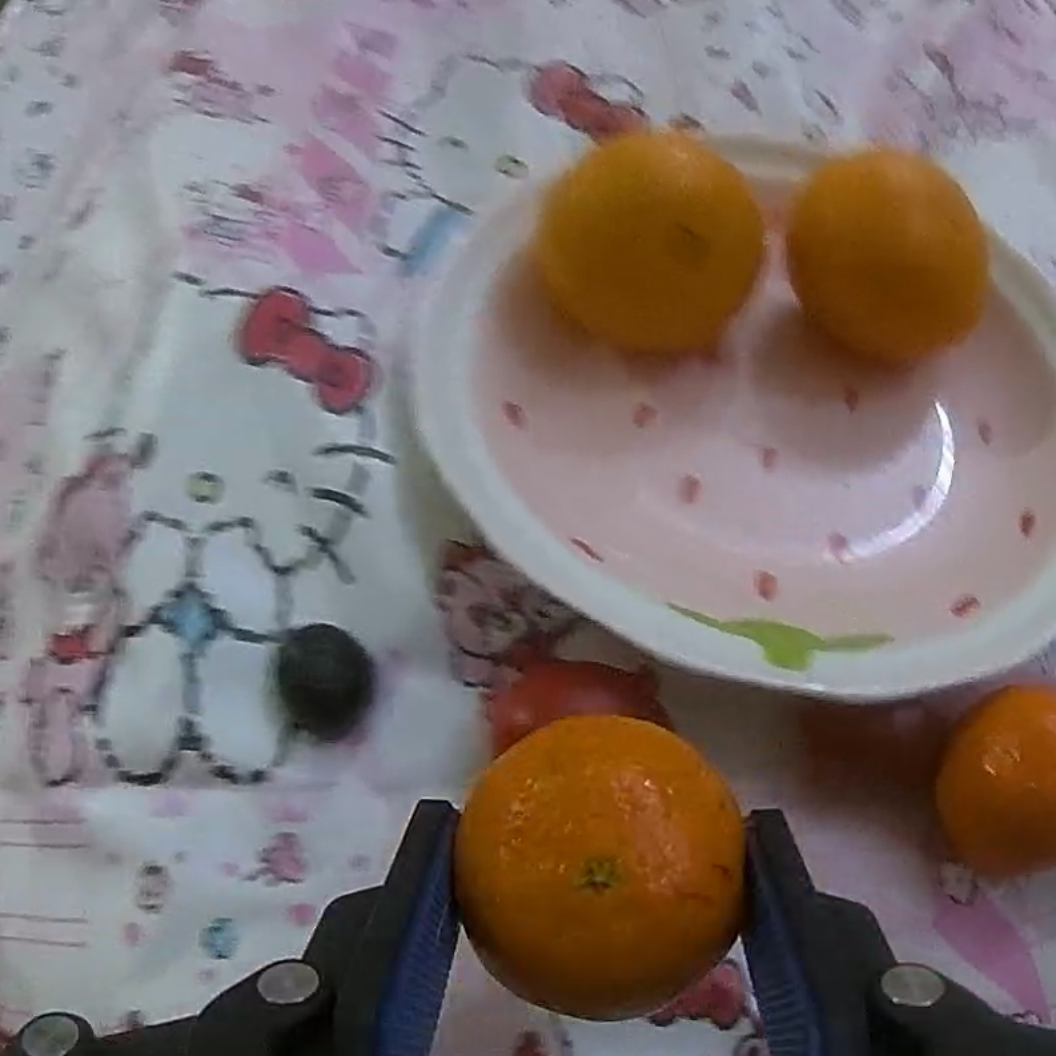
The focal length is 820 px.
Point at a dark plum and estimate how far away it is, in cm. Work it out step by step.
Location: (321, 677)
Edges: (324, 625), (324, 741)
Apparent size = 741 - 625 = 116 px
Physical size ≈ 2.5 cm
Distance = focal length * physical size / apparent size = 820 * 2.5 / 116 = 17.7 cm
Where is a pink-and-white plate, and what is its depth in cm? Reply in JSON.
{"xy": [860, 513], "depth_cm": 20.9}
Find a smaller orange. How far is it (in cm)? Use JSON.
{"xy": [1019, 778], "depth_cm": 15.0}
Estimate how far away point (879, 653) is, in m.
0.170
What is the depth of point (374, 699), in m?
0.178
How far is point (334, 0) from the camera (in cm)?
27.2
